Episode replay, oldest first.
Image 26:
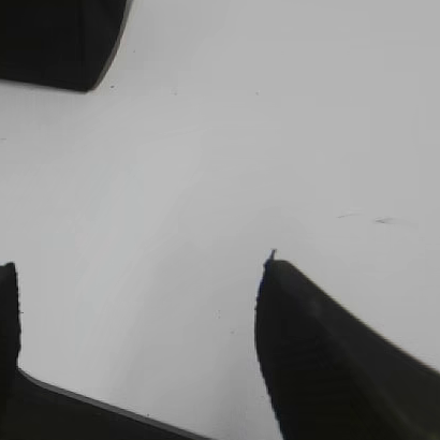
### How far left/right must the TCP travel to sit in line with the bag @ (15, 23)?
Around 0.090 meters to the left.

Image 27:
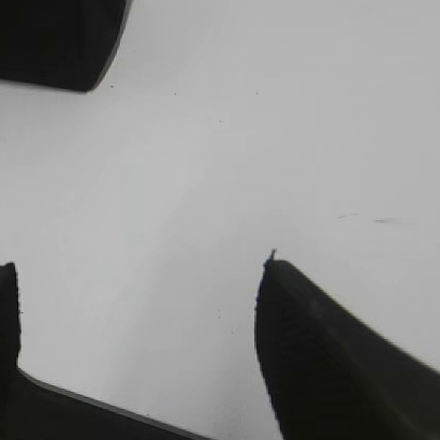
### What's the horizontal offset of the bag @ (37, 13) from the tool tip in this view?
0.071 meters to the left, roughly.

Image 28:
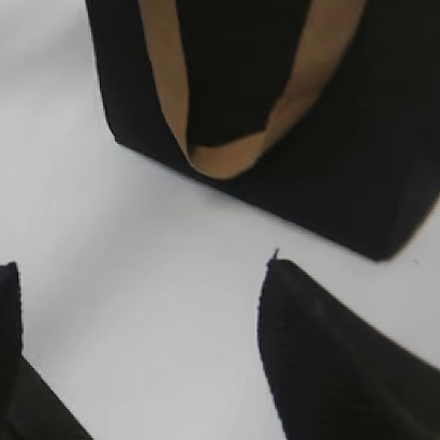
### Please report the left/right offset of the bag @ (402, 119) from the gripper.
Should be 0.140 meters to the right.

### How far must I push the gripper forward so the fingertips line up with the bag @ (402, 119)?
0.167 meters in the pointing direction.

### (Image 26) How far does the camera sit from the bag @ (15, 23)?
Estimated at 0.405 meters.

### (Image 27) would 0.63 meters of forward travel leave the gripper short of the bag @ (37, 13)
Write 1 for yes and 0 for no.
0

